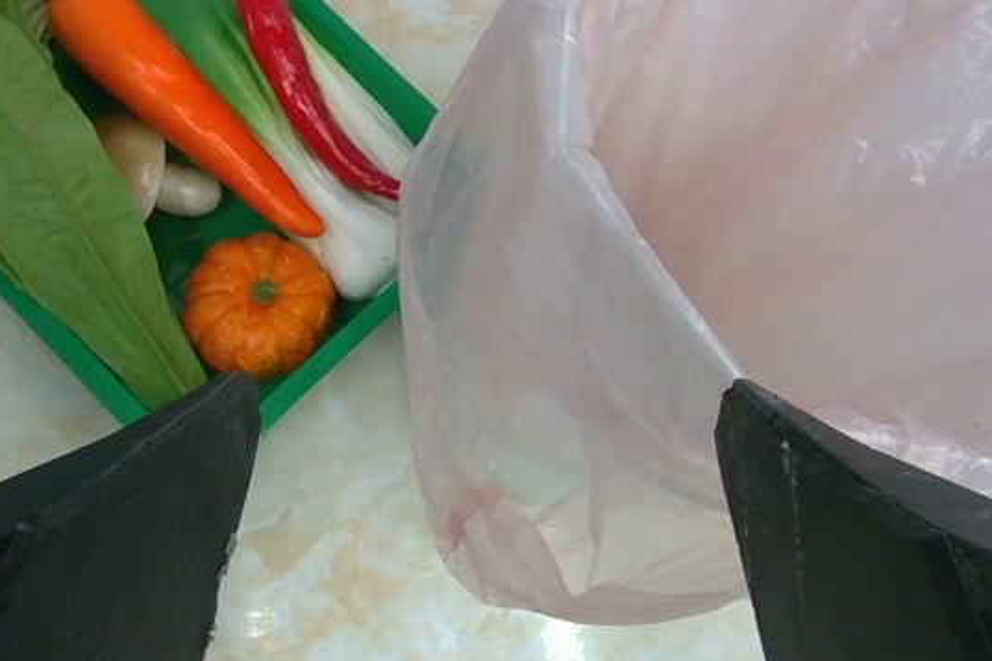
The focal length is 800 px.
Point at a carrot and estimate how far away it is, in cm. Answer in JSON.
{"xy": [167, 102], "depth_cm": 39.8}
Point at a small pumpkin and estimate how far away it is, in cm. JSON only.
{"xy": [256, 302], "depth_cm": 41.1}
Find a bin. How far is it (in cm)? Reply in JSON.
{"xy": [793, 186], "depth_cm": 36.7}
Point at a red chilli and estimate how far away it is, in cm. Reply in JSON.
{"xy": [302, 86], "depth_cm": 43.9}
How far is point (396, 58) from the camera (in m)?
0.56
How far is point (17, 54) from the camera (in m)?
0.35
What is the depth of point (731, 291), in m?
0.41
